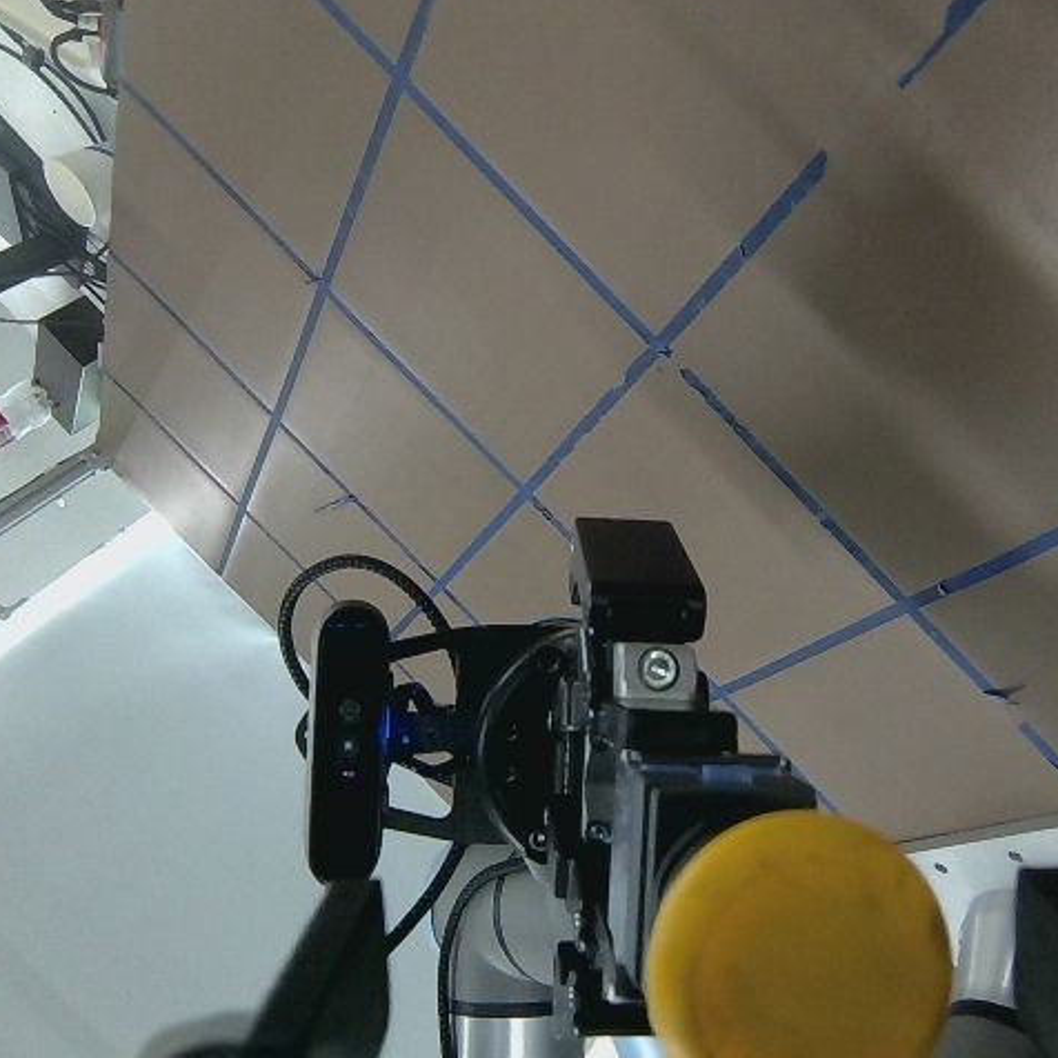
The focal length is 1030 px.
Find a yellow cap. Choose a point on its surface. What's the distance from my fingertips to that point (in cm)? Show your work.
Where the fingertips would meet: at (694, 896), depth ≈ 16.0 cm
Yellow cap: at (799, 945), depth ≈ 14.8 cm
Forward = object depth − fingertip depth = 14.8 − 16.0 = -1.2 cm
Right of the fingertips ≈ 1.4 cm
Down from the fingertips ≈ 0.3 cm
Distance = √(forward² + right² + down²) = √((-1.2)² + 1.4² + 0.3²) = 1.9 cm
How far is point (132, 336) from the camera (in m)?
1.146
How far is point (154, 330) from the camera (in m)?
1.104
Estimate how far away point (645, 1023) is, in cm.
23.2
